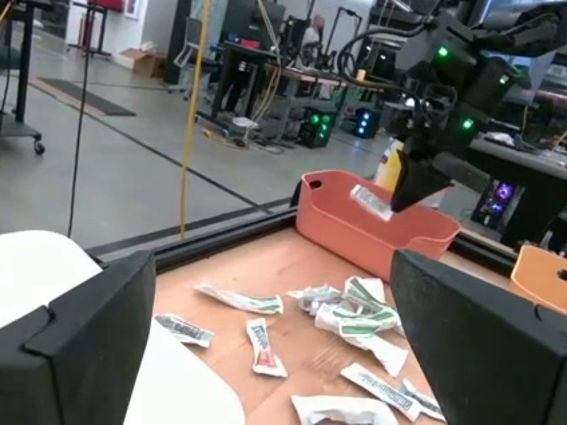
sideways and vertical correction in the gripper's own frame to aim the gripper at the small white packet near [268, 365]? It's 1.8 cm to the right and 18.7 cm down in the gripper's frame.
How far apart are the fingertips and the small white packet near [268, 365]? It's 25.4 cm.
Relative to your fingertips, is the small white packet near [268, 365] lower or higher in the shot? The small white packet near [268, 365] is lower in the shot.
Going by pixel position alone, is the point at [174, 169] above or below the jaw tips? In the image, the point at [174, 169] is above the jaw tips.
